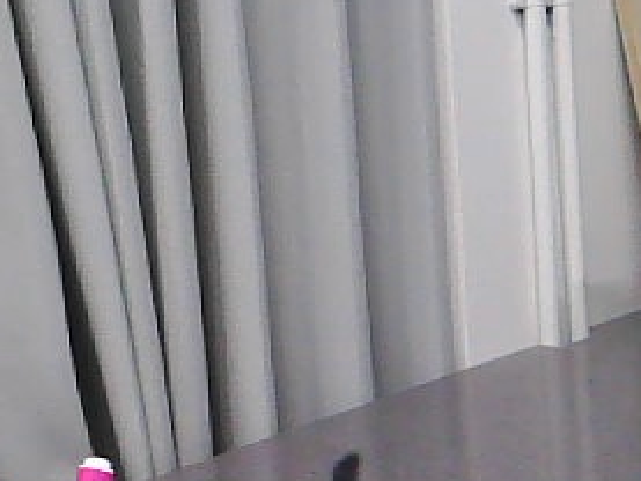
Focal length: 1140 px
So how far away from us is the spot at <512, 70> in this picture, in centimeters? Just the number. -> 108.5
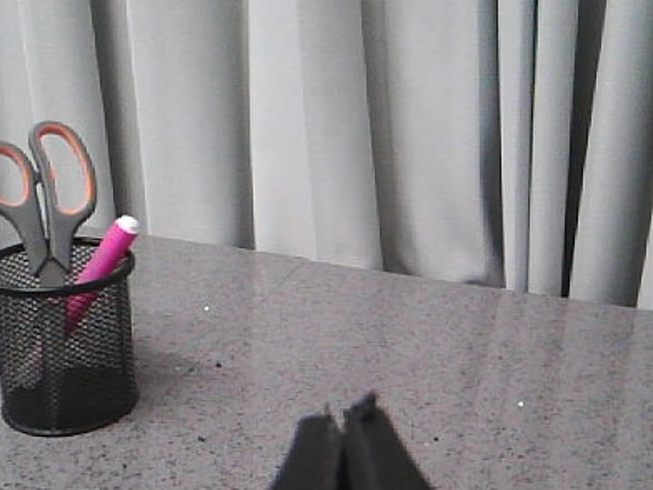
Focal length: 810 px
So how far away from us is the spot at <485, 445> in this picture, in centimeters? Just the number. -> 49.5
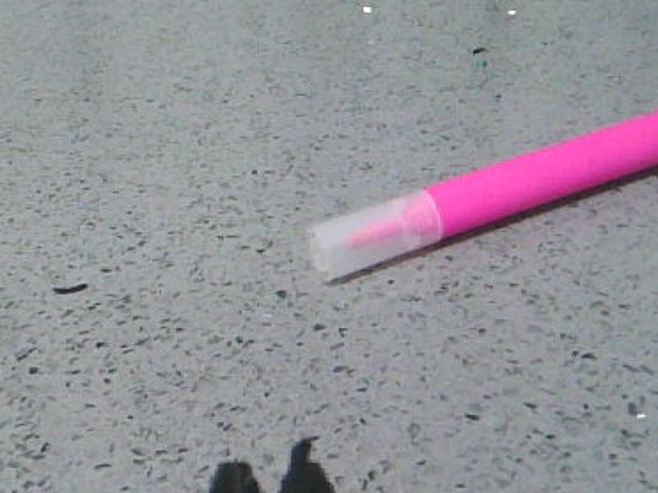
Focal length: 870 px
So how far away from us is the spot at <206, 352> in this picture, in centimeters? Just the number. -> 21.4
